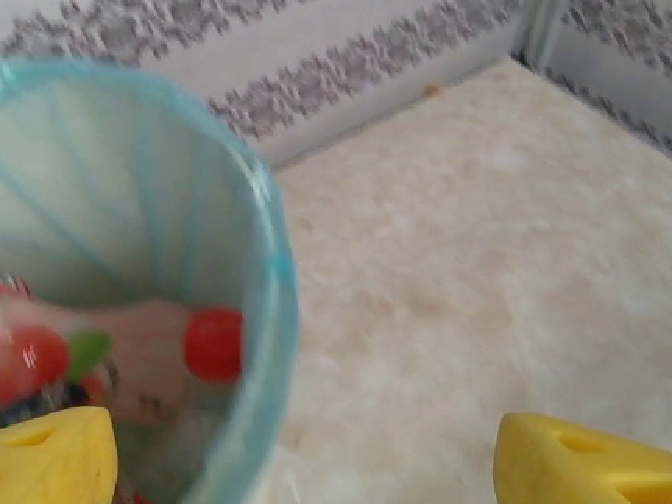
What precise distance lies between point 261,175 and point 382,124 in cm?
49.8

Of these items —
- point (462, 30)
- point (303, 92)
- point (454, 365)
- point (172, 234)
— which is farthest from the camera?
point (462, 30)

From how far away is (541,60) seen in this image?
807 mm

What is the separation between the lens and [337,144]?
2.220ft

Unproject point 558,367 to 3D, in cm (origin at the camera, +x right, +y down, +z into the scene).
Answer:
(17.9, 9.2, 51.1)

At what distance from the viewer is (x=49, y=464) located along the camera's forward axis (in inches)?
2.84

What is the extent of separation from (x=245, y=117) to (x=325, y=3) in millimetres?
133

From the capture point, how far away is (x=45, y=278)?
1.152 feet

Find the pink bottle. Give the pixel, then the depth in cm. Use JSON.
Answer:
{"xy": [45, 353], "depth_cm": 26.2}

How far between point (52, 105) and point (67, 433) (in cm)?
23.6

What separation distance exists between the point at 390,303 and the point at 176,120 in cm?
33.5

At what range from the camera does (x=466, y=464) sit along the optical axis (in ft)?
1.515

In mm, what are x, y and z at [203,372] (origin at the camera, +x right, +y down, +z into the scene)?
(-55, 49, 253)

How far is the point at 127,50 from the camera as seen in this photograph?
472 millimetres

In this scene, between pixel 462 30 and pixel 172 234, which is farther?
pixel 462 30

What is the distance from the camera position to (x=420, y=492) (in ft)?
1.470

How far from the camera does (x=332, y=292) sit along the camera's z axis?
554 mm
